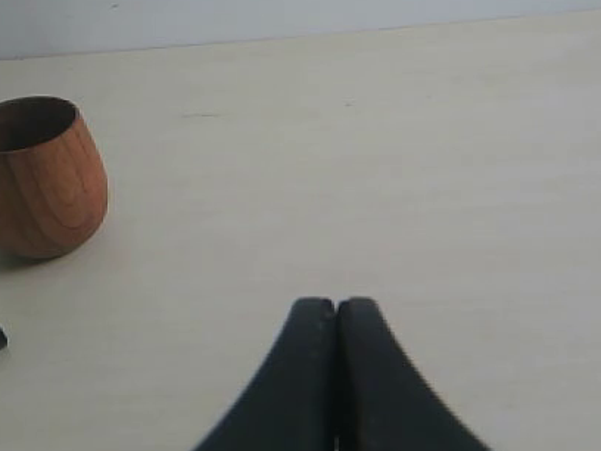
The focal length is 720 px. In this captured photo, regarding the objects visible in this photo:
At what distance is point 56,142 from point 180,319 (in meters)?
0.11

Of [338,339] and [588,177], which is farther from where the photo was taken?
[588,177]

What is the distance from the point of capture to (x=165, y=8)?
0.65 metres

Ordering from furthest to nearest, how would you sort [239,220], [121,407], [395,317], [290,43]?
[290,43], [239,220], [395,317], [121,407]

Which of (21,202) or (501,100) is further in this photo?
(501,100)

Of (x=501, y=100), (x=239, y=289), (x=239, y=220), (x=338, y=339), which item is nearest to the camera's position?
(x=338, y=339)

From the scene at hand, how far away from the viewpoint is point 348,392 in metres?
0.09

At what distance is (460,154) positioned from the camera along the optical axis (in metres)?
0.50

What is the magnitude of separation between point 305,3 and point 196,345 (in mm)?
392

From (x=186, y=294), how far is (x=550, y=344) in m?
0.19

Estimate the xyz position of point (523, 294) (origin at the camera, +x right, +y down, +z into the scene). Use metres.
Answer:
(0.118, 0.036, 0.386)

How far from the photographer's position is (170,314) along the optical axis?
39.2 cm

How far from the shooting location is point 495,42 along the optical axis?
2.096ft

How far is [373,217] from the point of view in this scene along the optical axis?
1.463 feet

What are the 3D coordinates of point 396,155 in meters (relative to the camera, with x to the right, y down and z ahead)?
(0.067, -0.048, 0.500)

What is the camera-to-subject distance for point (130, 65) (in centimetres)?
64.8

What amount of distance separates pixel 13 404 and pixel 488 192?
291 mm

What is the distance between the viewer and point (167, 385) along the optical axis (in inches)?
13.98

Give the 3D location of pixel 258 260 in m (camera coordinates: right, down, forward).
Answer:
(-0.024, 0.020, 0.421)

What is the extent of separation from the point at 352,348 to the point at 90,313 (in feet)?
1.05

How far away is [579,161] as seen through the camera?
48.1 cm

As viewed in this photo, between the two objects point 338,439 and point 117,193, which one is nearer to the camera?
point 338,439

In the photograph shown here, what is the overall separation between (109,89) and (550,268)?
39.2 centimetres
